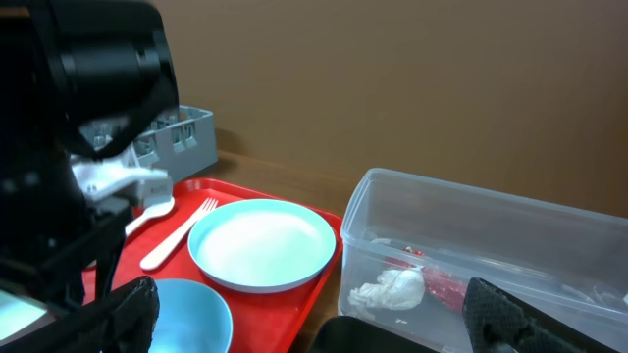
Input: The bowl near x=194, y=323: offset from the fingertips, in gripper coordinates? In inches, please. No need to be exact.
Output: left: 4, down: 7, forward: 5
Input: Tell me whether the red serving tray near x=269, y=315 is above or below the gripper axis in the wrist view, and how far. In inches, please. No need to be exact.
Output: down: 7
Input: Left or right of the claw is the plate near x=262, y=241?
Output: left
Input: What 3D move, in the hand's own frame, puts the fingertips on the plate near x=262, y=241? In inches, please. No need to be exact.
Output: left: 3, down: 7, forward: 11
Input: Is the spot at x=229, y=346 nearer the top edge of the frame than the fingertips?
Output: no
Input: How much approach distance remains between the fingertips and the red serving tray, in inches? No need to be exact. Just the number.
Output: 6
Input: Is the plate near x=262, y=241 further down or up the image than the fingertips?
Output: up
